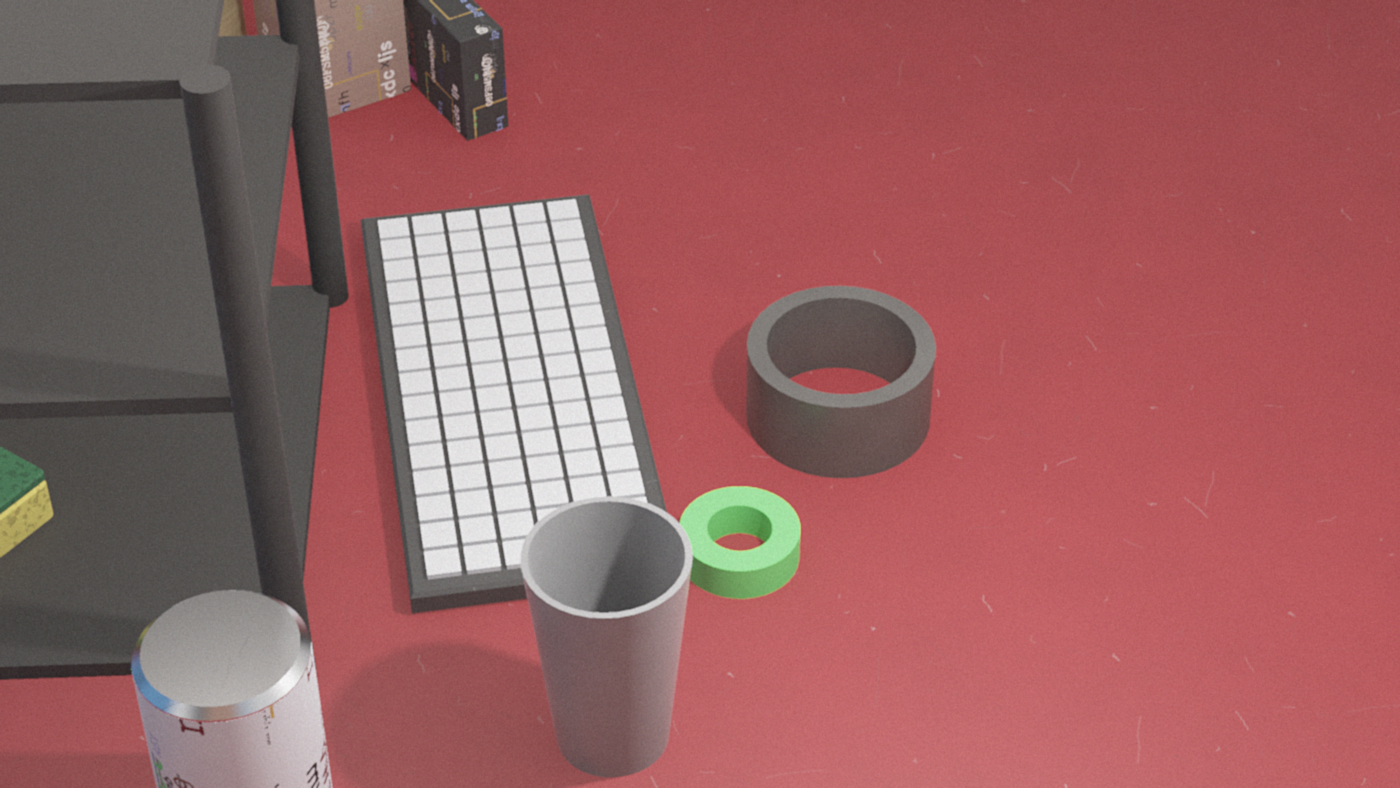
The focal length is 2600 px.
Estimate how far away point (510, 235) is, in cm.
143.8
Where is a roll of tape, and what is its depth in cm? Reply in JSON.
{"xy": [744, 518], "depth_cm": 127.8}
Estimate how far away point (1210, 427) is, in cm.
134.3
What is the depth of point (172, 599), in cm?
123.9
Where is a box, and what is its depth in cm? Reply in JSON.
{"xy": [458, 63], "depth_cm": 150.1}
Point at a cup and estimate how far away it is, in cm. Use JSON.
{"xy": [614, 652], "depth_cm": 110.1}
